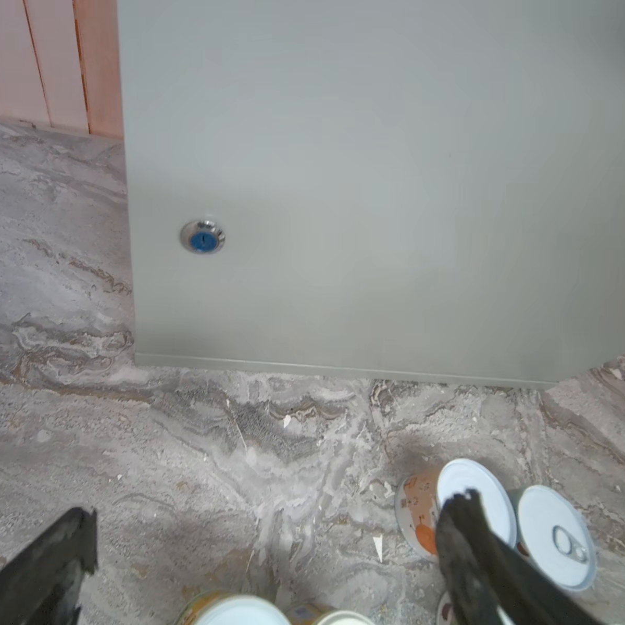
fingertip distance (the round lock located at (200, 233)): 153 mm.
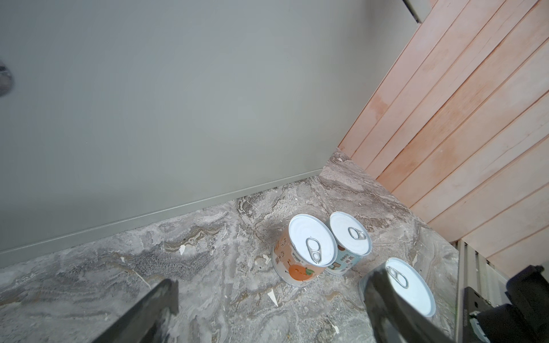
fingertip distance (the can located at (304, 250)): 163 mm.
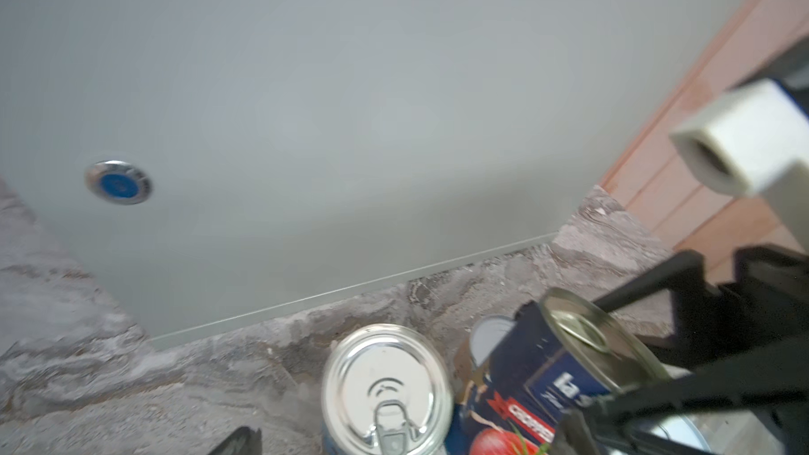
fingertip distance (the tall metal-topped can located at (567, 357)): 83 mm.
